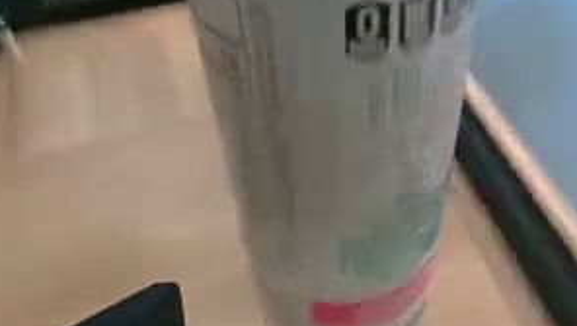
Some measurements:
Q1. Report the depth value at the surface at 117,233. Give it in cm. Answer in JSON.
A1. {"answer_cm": 44}

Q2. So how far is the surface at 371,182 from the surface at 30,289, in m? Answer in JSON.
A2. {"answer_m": 0.34}

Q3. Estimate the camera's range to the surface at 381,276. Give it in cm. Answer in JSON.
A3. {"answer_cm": 16}

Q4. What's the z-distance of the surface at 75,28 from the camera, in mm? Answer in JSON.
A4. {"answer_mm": 602}

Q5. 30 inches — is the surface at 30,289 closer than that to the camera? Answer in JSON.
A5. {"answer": true}

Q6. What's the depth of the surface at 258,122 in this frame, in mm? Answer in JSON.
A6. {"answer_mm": 126}

